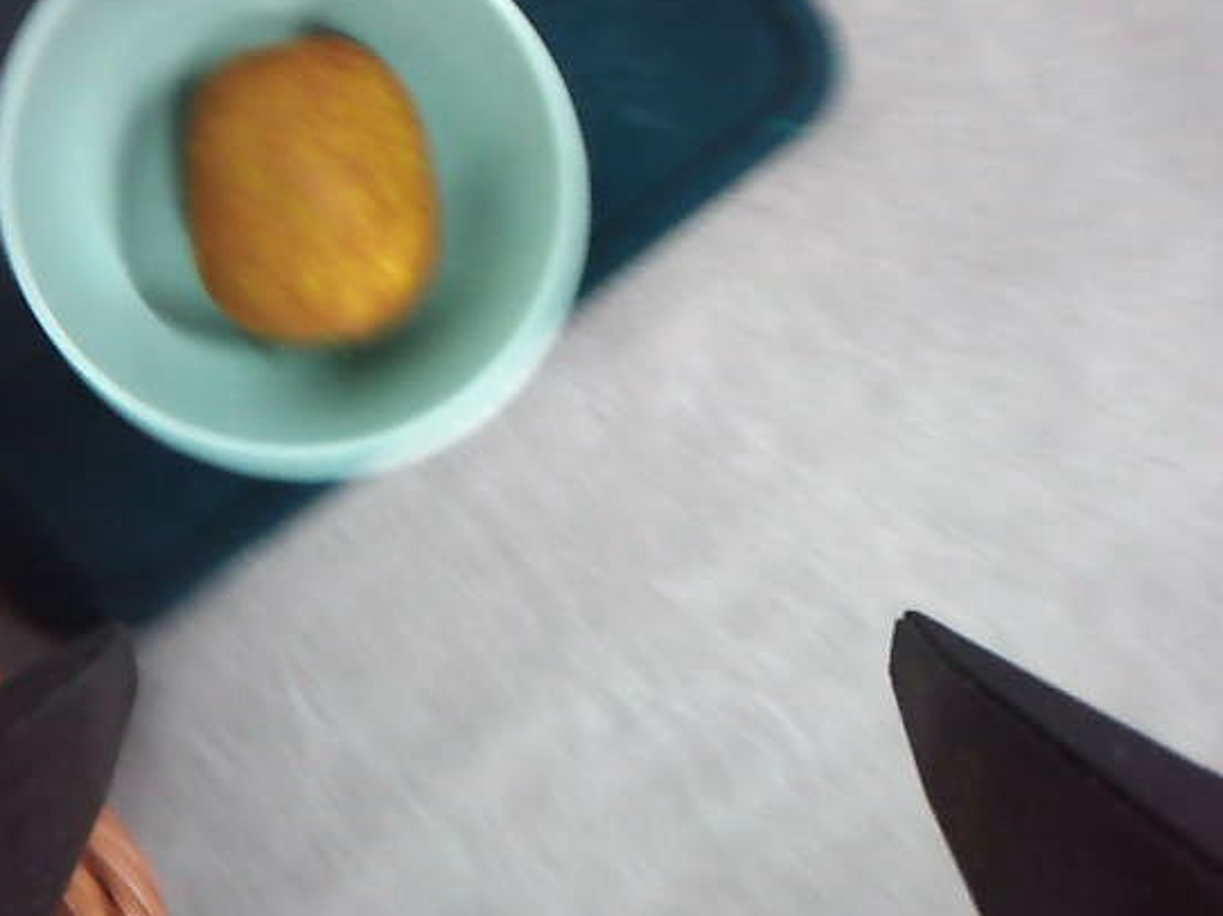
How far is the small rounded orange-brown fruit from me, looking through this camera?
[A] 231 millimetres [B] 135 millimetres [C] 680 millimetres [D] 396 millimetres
[A] 231 millimetres
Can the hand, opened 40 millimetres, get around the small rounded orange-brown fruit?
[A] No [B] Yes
[A] No
